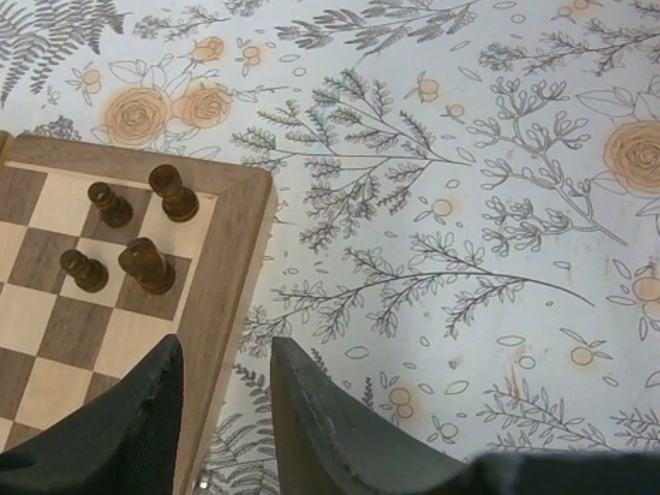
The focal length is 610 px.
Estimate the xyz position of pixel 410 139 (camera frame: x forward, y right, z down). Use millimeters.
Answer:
(324, 39, -55)

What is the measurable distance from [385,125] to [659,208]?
0.130 m

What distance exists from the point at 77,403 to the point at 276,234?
12.6cm

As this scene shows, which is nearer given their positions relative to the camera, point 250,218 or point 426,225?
point 250,218

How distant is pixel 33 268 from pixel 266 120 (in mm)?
145

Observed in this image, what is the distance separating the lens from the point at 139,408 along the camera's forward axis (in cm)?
9.2

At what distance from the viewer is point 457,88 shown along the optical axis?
0.333 m

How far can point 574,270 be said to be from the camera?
293mm

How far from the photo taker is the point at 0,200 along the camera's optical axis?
0.295m

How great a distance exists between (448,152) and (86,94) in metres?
0.209

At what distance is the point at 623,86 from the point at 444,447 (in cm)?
19.7

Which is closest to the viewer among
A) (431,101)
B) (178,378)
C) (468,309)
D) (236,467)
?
(178,378)

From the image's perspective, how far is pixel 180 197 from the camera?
0.274 metres

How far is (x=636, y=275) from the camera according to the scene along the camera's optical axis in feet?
0.955

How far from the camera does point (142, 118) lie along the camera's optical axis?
0.340 metres

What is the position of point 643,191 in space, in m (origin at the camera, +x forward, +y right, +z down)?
(0.306, 0.141, -0.025)

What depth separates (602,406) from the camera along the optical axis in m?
0.271

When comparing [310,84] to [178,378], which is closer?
[178,378]

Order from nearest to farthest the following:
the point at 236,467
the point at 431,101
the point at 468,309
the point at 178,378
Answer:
the point at 178,378 < the point at 236,467 < the point at 468,309 < the point at 431,101

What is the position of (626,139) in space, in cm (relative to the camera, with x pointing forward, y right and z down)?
(31.6, 13.8, -5.1)

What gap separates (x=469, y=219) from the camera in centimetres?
30.6

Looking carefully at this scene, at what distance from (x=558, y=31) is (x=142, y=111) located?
0.226 metres

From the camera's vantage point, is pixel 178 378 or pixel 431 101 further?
pixel 431 101
